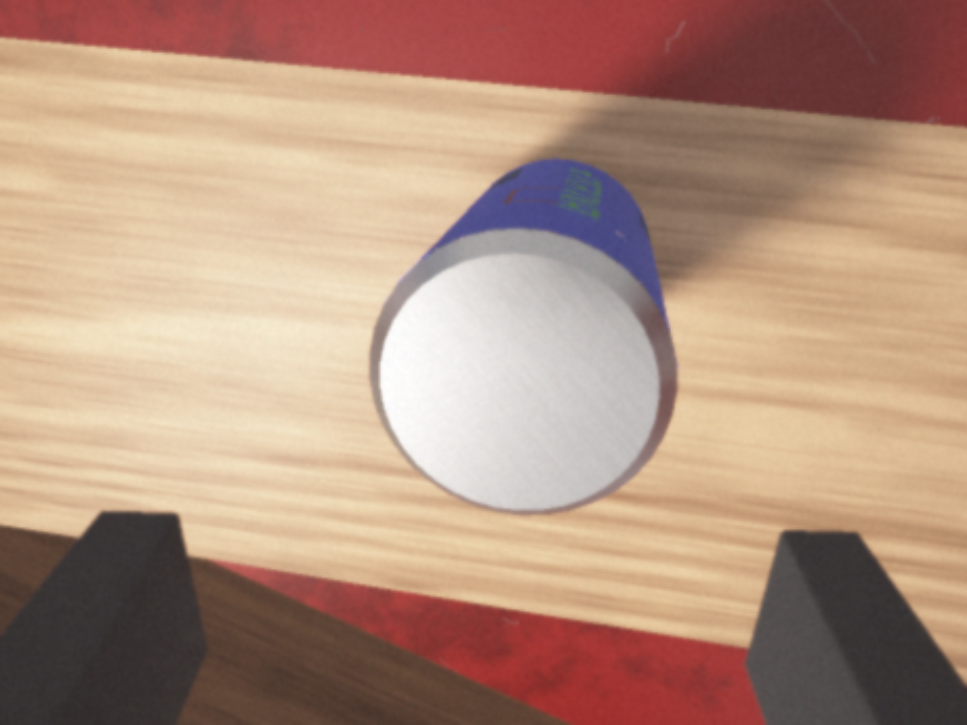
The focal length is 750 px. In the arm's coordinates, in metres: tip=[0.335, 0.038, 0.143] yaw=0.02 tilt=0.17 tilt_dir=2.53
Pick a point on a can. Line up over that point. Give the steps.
Can: pixel (530, 345)
Going straight down, the gripper lands at: (530, 386)
Offset right in the image: about 0.000 m
Offset up in the image: about 0.009 m
Image right, in the arm's axes = (cos(yaw), sin(yaw)) = (cos(0.02), sin(0.02)) = (1.000, 0.020)
Image up, in the arm's axes = (-sin(yaw), cos(yaw)) = (-0.020, 1.000)
Move = offset right * image right + offset up * image up = 0.000 * (1.000, 0.020) + 0.009 * (-0.020, 1.000) = (0.000, 0.009) m
New position = tip + move = (0.335, 0.038) + (0.000, 0.009) = (0.335, 0.047) m
Length of the move = sqrt(0.000^2 + 0.009^2) = 0.009 m
Already lined up (within 0.02 m)? 0.009 < 0.02, so yes
